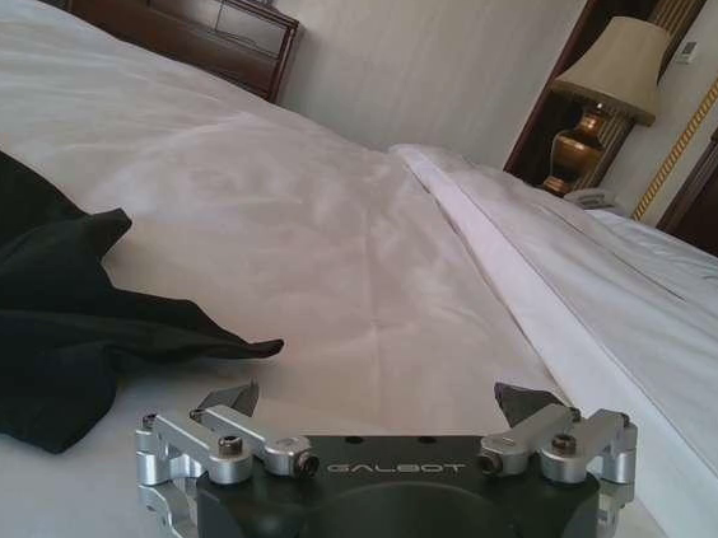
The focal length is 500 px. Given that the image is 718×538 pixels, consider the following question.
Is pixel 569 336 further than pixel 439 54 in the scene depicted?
No

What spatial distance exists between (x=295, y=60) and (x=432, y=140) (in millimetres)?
1000

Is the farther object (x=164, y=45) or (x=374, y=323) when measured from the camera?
(x=164, y=45)

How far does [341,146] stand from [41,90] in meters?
0.62

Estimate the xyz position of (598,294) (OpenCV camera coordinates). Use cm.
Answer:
(23.3, 2.5, 48.4)

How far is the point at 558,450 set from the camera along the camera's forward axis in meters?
0.12

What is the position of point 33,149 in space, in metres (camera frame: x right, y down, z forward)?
(-0.284, -0.105, 0.431)

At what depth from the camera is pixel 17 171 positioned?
14.50 inches

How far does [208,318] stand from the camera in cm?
28.8

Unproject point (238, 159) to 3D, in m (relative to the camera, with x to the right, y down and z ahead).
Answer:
(-0.149, -0.136, 0.620)

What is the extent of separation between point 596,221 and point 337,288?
2.309ft

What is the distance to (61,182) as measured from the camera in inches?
15.74

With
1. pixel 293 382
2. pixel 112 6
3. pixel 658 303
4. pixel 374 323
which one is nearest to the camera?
pixel 293 382

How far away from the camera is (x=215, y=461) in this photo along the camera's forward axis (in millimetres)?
115

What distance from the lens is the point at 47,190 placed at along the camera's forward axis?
1.224ft

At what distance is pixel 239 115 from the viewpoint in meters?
0.93

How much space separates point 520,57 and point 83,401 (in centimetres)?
342.8

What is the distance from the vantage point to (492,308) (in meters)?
0.50

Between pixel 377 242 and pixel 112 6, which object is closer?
pixel 377 242

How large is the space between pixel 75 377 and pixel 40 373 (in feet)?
0.05

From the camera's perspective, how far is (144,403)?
218mm

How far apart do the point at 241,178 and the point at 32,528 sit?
1.474 feet

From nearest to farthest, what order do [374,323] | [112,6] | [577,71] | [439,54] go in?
[374,323], [577,71], [112,6], [439,54]
